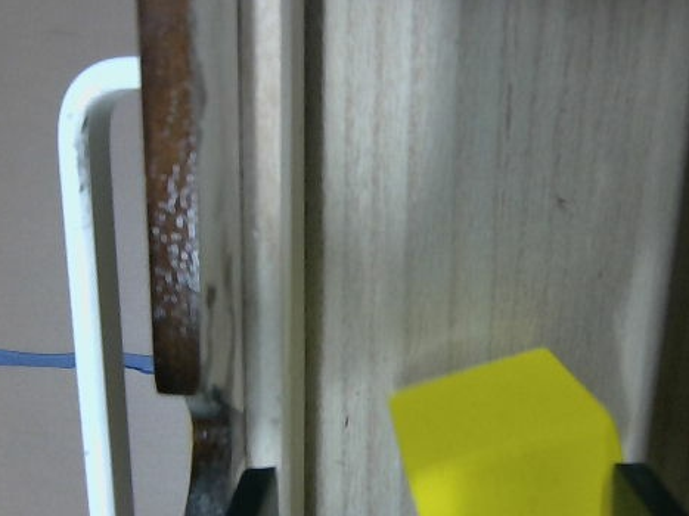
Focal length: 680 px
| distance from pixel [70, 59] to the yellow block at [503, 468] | 27 cm |
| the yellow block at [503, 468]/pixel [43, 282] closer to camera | The yellow block at [503, 468] |
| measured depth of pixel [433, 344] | 21 cm |
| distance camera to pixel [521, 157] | 19 cm |
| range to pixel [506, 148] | 19 cm |
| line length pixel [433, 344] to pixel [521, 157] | 6 cm |
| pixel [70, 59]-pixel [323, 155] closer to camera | Pixel [323, 155] |
